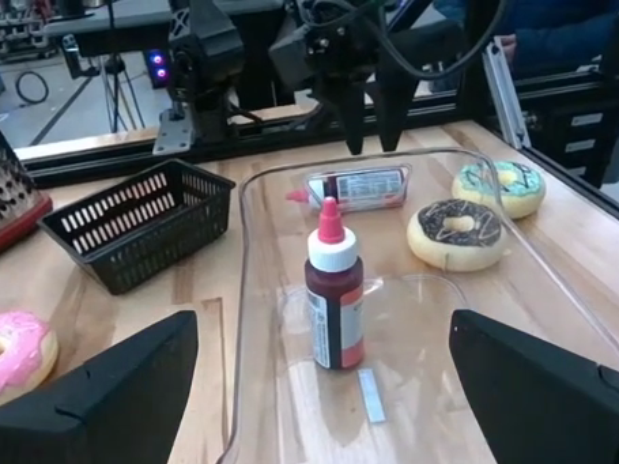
(1) Is the black basket at (x=139, y=240) lost if only the right half of the frame is kept?
Solution: yes
(2) If you cut the picture in two and binned the half with the black basket at (x=139, y=240), which half, left or right, did you bin?
Solution: left
